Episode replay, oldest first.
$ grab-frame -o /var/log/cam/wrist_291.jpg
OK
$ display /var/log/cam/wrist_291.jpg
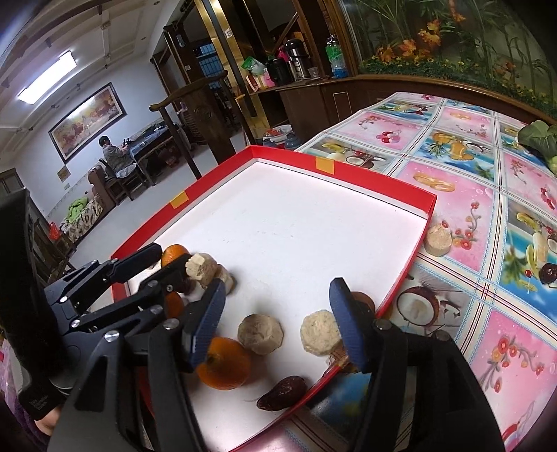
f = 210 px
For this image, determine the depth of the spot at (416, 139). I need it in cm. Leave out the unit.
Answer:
26.4
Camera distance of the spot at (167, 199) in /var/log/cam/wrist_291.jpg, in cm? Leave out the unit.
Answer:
238.7
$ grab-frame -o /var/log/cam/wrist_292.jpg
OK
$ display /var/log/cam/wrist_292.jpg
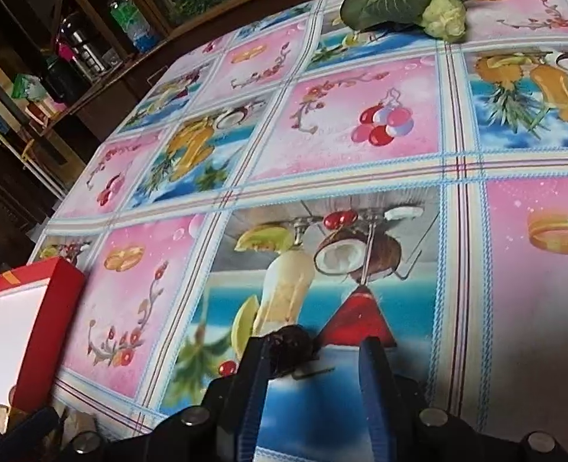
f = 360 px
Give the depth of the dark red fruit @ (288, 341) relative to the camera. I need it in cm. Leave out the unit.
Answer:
14.1
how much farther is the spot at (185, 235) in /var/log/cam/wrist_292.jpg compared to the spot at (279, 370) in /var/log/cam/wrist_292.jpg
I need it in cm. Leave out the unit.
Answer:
9.9
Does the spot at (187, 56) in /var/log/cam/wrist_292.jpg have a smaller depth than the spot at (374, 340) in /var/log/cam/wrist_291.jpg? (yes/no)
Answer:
no
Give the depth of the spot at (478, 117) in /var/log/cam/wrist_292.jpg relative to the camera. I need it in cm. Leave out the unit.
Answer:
17.9
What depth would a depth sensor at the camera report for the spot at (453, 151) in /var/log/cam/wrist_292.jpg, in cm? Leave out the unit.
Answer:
17.1
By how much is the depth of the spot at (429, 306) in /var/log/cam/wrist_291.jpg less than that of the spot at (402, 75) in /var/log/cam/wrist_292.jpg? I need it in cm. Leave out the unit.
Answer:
12.8
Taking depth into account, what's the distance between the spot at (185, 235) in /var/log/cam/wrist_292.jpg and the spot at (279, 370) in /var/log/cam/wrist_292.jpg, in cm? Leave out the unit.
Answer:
12.8
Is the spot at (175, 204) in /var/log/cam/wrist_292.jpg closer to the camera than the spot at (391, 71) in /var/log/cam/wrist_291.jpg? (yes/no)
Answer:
yes
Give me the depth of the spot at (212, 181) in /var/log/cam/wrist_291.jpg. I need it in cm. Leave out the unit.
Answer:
28.5
